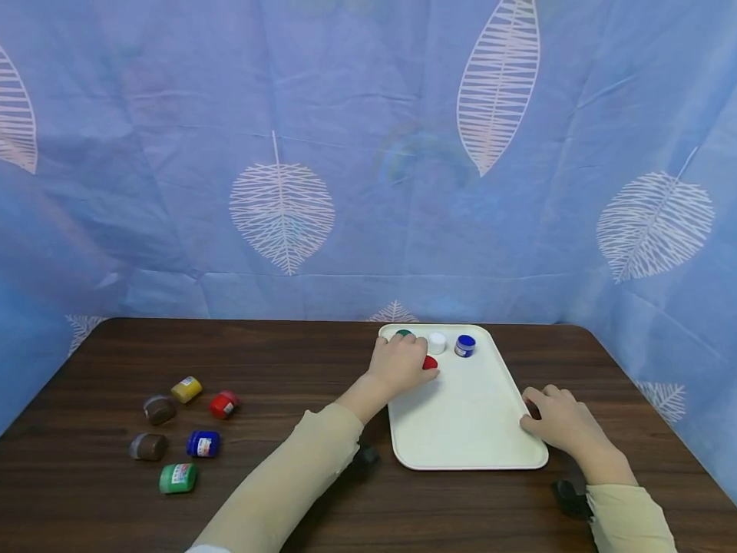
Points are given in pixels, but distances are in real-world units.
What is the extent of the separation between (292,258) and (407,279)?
0.715 ft

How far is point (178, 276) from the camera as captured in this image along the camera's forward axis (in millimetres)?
656

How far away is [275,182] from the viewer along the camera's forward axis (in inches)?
21.29

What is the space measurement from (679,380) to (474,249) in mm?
391

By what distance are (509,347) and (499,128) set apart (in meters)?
0.433

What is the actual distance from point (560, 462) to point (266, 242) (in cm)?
56.7

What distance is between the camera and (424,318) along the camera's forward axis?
755mm

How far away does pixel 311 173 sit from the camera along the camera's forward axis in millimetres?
541

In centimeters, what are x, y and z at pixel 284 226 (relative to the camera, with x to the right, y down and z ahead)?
(-13.9, -9.1, 59.4)

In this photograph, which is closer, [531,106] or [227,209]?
[531,106]

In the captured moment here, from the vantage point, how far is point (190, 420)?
1.787 feet

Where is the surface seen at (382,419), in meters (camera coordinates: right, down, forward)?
(0.021, 0.241, 0.555)

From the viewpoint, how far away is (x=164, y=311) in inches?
28.73

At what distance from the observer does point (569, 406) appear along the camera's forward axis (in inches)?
20.51

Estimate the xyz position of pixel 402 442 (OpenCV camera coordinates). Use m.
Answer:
(0.049, 0.263, 0.526)

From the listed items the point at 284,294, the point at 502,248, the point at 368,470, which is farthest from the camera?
the point at 284,294

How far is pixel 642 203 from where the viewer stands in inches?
24.38

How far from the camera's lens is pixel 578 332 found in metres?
0.774

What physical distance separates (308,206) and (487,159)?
0.903 feet

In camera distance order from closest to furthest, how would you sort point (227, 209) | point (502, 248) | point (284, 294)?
point (227, 209) < point (502, 248) < point (284, 294)

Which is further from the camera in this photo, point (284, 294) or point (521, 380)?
point (284, 294)

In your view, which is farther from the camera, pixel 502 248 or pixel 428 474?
pixel 502 248

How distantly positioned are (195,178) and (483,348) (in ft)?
1.919
